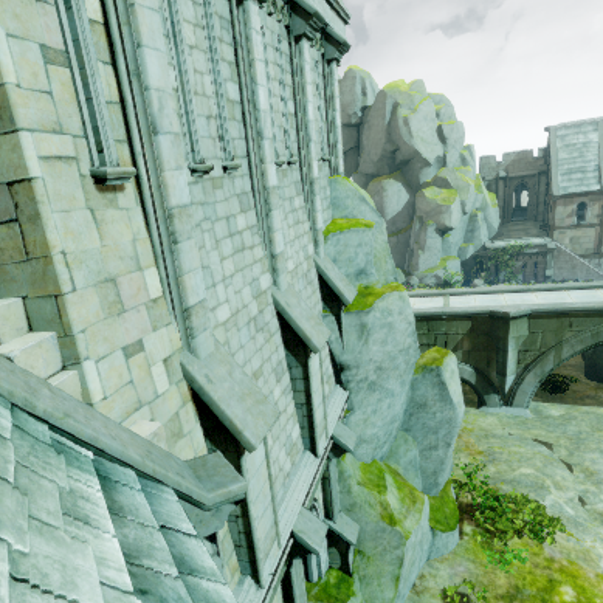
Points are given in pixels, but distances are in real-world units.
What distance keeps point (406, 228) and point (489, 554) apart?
4368 cm

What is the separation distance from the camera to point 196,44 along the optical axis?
22.4 ft

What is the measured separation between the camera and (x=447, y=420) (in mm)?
14202

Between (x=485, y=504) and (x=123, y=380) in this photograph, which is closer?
(x=123, y=380)

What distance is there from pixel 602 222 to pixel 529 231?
19.4 ft

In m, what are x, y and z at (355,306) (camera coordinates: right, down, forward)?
(1.23, 0.20, 12.36)

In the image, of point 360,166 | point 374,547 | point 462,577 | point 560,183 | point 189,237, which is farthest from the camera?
point 360,166

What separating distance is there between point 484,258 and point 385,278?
1587 inches

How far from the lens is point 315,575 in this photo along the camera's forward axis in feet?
37.1

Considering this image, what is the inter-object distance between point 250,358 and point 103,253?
3453 mm

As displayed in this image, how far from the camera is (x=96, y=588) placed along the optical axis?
6.21ft

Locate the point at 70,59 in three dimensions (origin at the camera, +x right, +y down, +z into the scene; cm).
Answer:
(-201, -204, 438)

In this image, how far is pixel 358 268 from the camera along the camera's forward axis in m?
13.2

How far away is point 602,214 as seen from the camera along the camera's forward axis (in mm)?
50856

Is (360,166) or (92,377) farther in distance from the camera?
(360,166)

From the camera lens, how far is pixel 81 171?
4438mm

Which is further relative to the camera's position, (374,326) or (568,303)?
(568,303)

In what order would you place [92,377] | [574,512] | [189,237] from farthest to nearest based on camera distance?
[574,512] → [189,237] → [92,377]

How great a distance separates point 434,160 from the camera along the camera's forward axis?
53900 millimetres

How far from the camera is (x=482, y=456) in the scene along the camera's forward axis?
20357 millimetres

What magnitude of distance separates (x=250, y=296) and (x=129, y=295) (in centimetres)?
316

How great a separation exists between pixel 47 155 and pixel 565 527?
16.2 meters

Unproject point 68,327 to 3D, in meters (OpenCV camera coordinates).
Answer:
(-2.01, 0.23, 4.07)
